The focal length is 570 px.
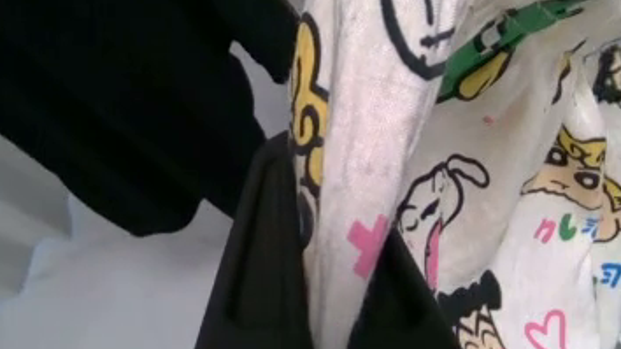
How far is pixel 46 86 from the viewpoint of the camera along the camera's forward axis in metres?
0.593

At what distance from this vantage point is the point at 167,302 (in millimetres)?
1294

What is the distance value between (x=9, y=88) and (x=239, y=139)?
281 mm

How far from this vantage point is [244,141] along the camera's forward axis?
73.8 cm

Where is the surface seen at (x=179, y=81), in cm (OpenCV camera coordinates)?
(-14.4, -10.2, 61.1)

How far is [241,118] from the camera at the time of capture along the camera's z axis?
70.5cm

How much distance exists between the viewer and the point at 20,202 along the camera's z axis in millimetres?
1361

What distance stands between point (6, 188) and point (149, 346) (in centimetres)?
52.8

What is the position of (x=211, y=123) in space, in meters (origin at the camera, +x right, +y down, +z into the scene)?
(-0.121, -0.061, 0.680)

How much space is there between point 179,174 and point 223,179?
0.211 feet

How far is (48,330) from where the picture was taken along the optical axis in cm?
137.0

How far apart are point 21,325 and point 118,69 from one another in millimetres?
1117

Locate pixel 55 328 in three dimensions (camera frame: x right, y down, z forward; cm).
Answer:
(-64.2, 39.0, 136.7)

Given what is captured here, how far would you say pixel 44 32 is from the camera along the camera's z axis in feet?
1.707

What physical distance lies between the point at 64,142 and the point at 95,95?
123mm

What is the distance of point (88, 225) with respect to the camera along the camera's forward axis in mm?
1487

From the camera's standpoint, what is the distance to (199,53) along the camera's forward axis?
0.604 metres
